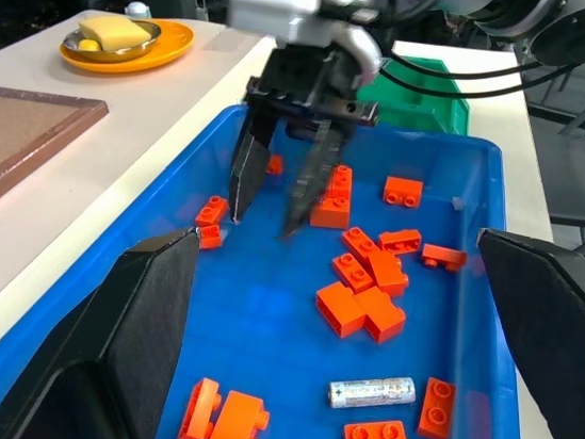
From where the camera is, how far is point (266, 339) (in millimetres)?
263

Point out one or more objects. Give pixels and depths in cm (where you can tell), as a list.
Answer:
- green bin [434,80]
- battery [372,391]: 22.4 cm

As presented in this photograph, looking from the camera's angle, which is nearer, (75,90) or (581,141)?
(75,90)

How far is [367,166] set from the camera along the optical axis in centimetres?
37.0

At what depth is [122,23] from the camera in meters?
0.626

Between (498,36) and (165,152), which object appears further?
(165,152)

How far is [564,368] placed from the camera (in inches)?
2.74

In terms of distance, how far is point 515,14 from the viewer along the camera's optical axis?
11.17 inches

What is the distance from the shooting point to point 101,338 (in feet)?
0.201

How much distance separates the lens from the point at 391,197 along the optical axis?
35.7cm

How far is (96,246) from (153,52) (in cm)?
46.3

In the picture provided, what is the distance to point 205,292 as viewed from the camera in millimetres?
291

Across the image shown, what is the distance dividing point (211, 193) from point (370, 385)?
0.675 ft

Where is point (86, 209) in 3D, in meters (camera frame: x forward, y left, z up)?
(0.370, 0.179, 0.009)

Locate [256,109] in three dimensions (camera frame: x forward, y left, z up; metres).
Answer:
(0.242, 0.021, 0.063)

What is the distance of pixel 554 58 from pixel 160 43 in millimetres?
536

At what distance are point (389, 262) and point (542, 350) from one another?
21.6 centimetres

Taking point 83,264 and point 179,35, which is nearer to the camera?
point 83,264
